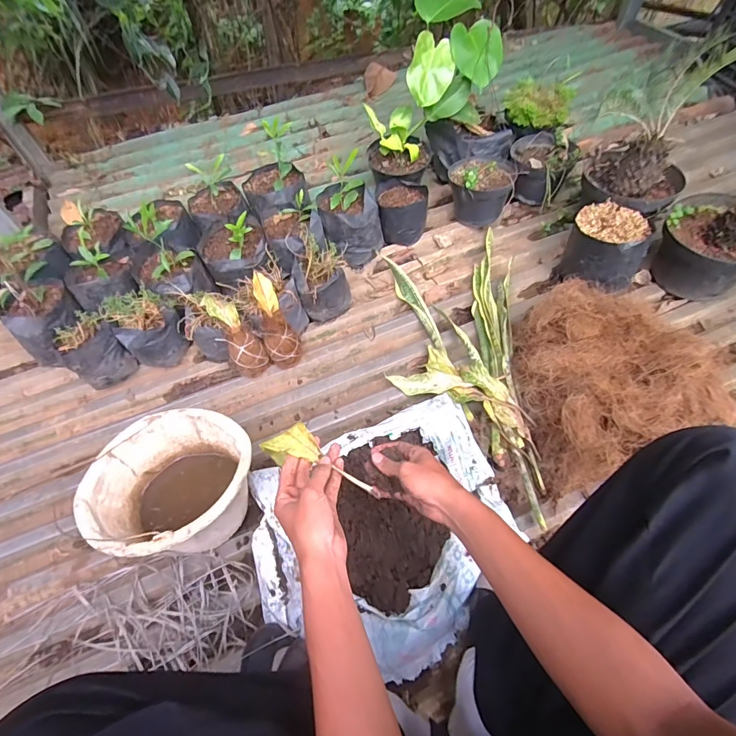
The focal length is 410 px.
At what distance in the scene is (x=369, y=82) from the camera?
4.983ft

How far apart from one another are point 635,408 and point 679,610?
0.386 metres

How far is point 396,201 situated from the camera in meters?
1.042

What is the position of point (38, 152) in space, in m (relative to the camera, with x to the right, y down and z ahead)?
(-1.100, -0.719, 1.368)

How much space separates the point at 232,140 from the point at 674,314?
1.430 metres

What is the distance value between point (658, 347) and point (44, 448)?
3.991 feet

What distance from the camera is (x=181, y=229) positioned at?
38.22 inches

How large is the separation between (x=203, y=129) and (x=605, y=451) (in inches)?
62.80

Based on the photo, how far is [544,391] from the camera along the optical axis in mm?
732

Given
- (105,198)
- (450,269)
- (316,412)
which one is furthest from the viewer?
(105,198)

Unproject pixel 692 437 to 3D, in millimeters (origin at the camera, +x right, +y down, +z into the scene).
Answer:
(285, 61, 360)

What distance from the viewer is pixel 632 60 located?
149.5 centimetres

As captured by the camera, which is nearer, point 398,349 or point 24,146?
point 398,349

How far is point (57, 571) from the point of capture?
718mm

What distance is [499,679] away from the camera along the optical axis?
1.661ft

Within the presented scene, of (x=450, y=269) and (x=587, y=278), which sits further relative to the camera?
(x=450, y=269)

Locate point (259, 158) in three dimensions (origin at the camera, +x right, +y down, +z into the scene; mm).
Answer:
(-357, -690, 1354)

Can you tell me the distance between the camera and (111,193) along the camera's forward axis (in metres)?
1.280

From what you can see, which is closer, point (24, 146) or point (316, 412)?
point (316, 412)

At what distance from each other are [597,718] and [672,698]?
58mm

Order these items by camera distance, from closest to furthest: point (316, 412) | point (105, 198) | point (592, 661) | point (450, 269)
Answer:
point (592, 661) → point (316, 412) → point (450, 269) → point (105, 198)

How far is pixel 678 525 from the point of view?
345mm

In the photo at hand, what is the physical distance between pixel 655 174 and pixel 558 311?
46.0 cm
